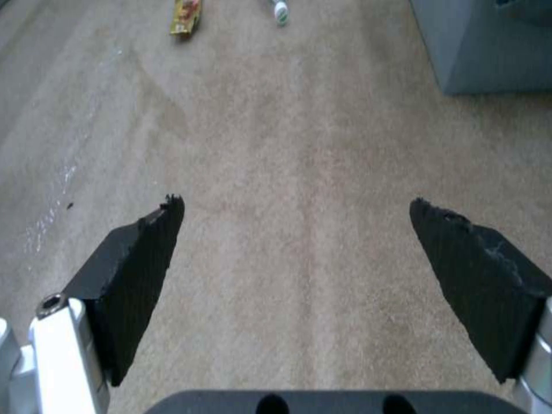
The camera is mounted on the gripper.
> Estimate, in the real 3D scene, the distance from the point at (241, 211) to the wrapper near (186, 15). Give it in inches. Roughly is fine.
20 inches
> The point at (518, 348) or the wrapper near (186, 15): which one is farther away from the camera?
the wrapper near (186, 15)
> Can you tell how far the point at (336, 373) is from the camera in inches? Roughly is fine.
13 inches
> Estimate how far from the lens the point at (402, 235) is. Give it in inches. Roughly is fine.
16 inches
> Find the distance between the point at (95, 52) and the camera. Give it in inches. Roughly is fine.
29 inches
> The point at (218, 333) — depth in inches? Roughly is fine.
14 inches
